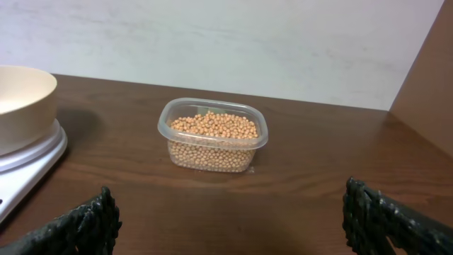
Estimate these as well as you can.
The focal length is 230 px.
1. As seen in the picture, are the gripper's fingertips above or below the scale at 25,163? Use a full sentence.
In the picture, the gripper's fingertips are below the scale at 25,163.
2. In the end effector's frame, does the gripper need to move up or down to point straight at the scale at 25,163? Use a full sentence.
In the gripper's own frame, pointing straight at the scale at 25,163 requires the gripper to move down.
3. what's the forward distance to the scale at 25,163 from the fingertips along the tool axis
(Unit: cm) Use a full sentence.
The forward offset of the scale at 25,163 from the gripper's fingertips along the tool axis is 16.3 cm.
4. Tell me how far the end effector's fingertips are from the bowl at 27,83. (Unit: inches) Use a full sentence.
The bowl at 27,83 sits 15.2 in from the gripper's fingertips.
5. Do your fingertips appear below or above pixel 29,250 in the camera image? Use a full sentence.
In the camera image, the fingertips are above pixel 29,250.
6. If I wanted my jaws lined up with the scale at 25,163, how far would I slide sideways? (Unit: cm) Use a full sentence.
Laterally, the scale at 25,163 lies away from the gripper tips by 24.6 cm to the left.
